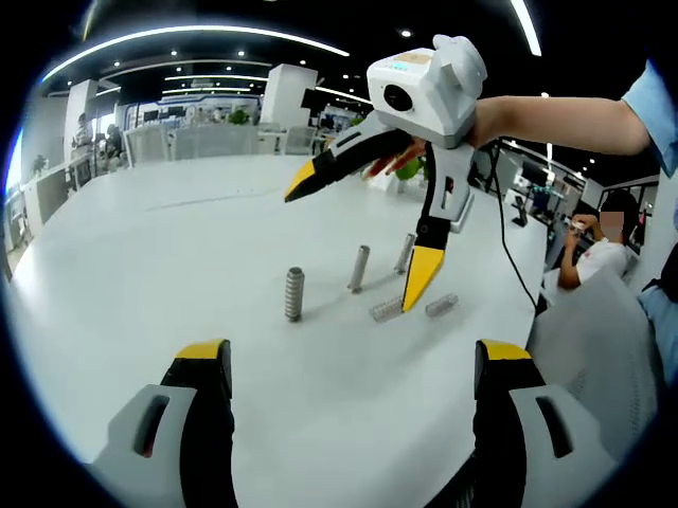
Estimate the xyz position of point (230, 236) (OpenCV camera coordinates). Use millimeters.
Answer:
(-179, -16, 309)

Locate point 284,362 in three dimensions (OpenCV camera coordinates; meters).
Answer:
(-0.052, 0.096, 0.162)

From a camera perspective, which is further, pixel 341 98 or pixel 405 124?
pixel 341 98

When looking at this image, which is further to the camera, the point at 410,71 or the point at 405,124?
the point at 405,124

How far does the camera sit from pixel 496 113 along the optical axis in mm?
148

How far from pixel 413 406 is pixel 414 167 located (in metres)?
0.613

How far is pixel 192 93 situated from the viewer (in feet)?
11.517

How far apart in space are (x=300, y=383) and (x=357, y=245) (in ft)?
0.802

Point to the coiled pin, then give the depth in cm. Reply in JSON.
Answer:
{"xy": [293, 293], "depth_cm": 18.4}

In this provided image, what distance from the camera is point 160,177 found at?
0.517 meters

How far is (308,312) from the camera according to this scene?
0.219 m

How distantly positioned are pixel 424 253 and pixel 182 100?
630.0cm

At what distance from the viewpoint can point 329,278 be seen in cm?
27.4

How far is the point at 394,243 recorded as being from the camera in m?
0.393

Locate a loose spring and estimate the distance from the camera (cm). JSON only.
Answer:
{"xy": [386, 309], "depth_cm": 23.6}

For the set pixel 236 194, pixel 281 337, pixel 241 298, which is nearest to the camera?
pixel 281 337

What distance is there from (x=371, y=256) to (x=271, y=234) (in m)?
0.159

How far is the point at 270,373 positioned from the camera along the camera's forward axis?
15.1 cm

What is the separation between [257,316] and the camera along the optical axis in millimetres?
198
